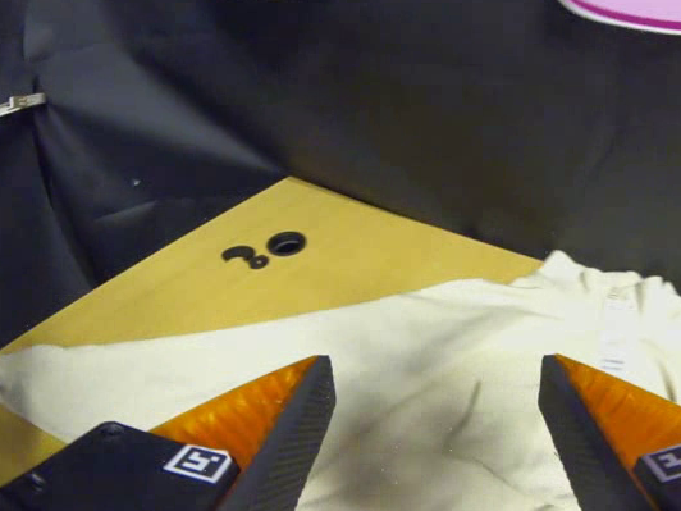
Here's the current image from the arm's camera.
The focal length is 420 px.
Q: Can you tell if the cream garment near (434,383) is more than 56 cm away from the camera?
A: Nope
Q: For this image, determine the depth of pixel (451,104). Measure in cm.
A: I'd estimate 34.6 cm.
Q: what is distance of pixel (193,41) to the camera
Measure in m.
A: Looks like 0.410 m.
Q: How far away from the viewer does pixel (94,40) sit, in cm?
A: Roughly 44.2 cm from the viewpoint.
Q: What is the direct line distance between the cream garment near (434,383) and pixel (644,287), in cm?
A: Approximately 27.1 cm.
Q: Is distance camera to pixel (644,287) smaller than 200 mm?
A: Nope
